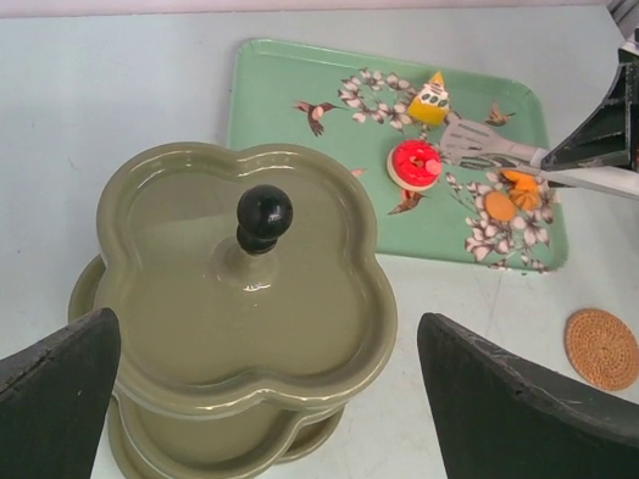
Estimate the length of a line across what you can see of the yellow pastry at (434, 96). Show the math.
Physical size ~ 6.2 cm
Edges: (422, 122), (442, 81)
Size in pixels = sqrt((442 - 422)**2 + (122 - 81)**2) = 46 px
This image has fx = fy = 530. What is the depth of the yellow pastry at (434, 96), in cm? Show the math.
Distance = focal length * physical size / size in pixels = 530 * 6.2 / 46 = 71.4 cm
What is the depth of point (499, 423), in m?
0.099
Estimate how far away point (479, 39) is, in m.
0.812
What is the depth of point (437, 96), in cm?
70.6
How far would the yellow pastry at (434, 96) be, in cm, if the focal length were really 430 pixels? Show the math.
Distance = focal length * physical size / size in pixels = 430 * 6.2 / 46 = 58.0 cm
